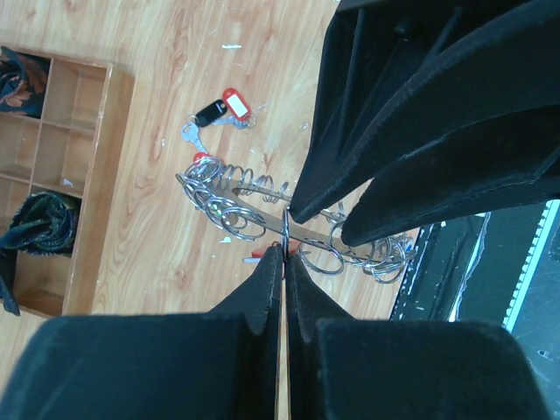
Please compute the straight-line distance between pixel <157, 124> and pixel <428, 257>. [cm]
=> 39.0
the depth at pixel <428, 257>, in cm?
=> 40.4
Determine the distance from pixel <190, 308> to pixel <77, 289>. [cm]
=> 15.4
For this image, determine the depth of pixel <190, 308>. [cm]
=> 46.4
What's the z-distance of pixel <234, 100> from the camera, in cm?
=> 44.1
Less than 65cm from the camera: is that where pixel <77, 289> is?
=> Yes.
